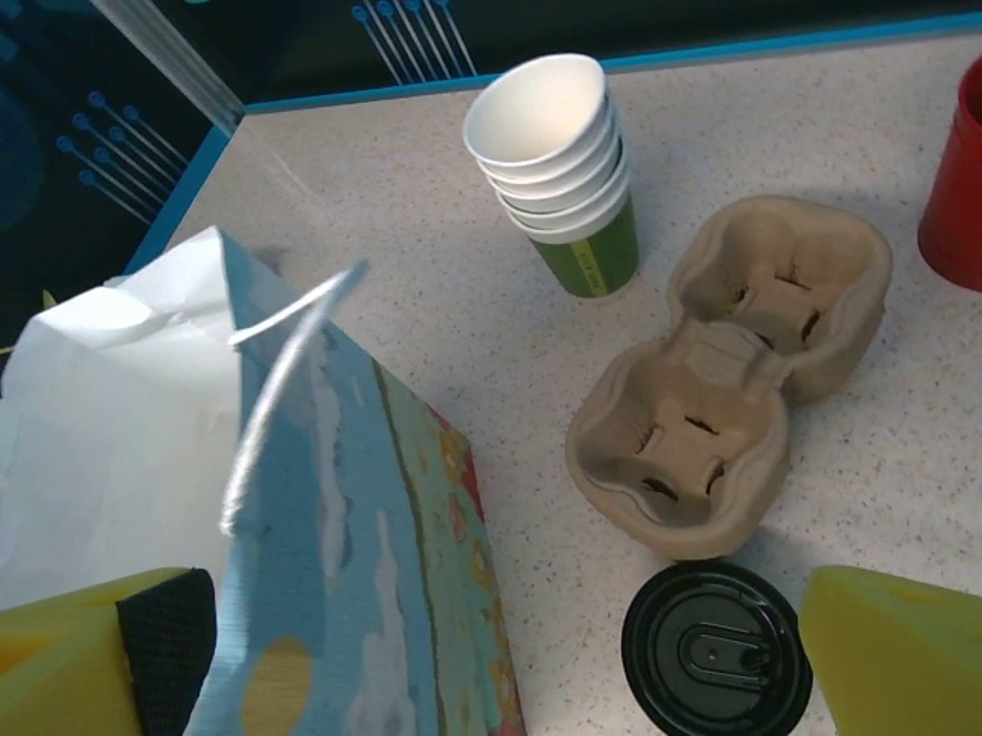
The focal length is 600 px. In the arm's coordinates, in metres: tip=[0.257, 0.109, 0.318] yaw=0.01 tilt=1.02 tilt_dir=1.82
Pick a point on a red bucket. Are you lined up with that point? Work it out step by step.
Red bucket: at (949, 236)
Going straight down, the gripper lands at: (694, 677)
Offset right in the picture ≈ 0.188 m
Offset up in the picture ≈ 0.234 m
Picture right, in the arm's axes = (cos(yaw), sin(yaw)) = (cos(0.01), sin(0.01)) = (1.000, 0.010)
Picture up, in the arm's axes = (-sin(yaw), cos(yaw)) = (-0.010, 1.000)
Move = offset right × picture right + offset up × picture up = 0.188 × (1.000, 0.010) + 0.234 × (-0.010, 1.000) = (0.186, 0.236) m
Target = tip + move = (0.257, 0.109) + (0.186, 0.236) = (0.443, 0.345) m
Length of the move = √(0.186² + 0.236²) = 0.300 m
Lined up (within 0.02 m)? 0.300 ≥ 0.02, so no
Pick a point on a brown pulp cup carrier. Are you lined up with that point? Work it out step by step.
Brown pulp cup carrier: at (677, 443)
Going straight down, the gripper lands at: (694, 677)
Offset right in the picture ≈ 0.011 m, ignoring height (the point only appears left of the landing spot because of the viewpoint)
Offset up in the picture ≈ 0.124 m
Picture right, in the arm's axes = (cos(yaw), sin(yaw)) = (cos(0.01), sin(0.01)) = (1.000, 0.010)
Picture up, in the arm's axes = (-sin(yaw), cos(yaw)) = (-0.010, 1.000)
Move = offset right × picture right + offset up × picture up = 0.011 × (1.000, 0.010) + 0.124 × (-0.010, 1.000) = (0.010, 0.124) m
Target = tip + move = (0.257, 0.109) + (0.010, 0.124) = (0.267, 0.233) m
Length of the move = √(0.010² + 0.124²) = 0.124 m
Lined up (within 0.02 m)? 0.124 ≥ 0.02, so no
